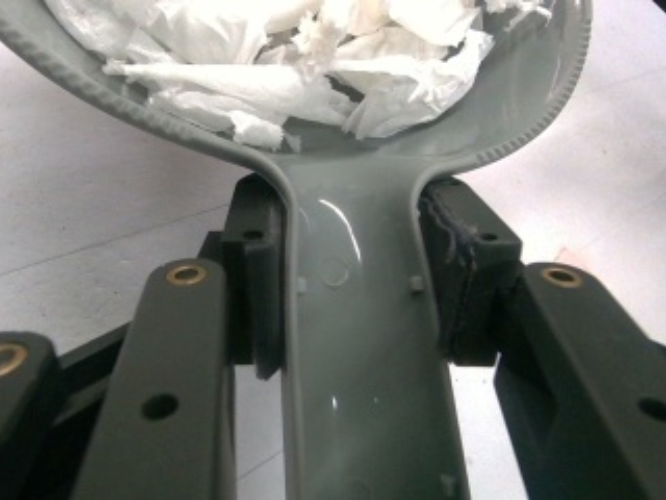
How far away does pixel (15, 121) sit from the point where this was shot in inches? Roughly is fine. Tell me briefly. -> Around 7 inches.
How far away does pixel (63, 253) sit from the point where this was shot in inches? Roughly is fine. Tell me briefly. -> Around 6 inches.
How far away does pixel (302, 57) sit from the point where this was shot in inches? Roughly is fine. Tell me briefly. -> Around 4 inches.
How far away does pixel (386, 26) sit from the point where this was shot in inches? Roughly is fine. Tell me briefly. -> Around 5 inches.
How far away does pixel (61, 234) sit from the point where this was shot in inches? Roughly is fine. Tell me briefly. -> Around 6 inches.
How far away does pixel (546, 142) sit from the point where this was shot in inches? Roughly is fine. Tell me briefly. -> Around 11 inches.
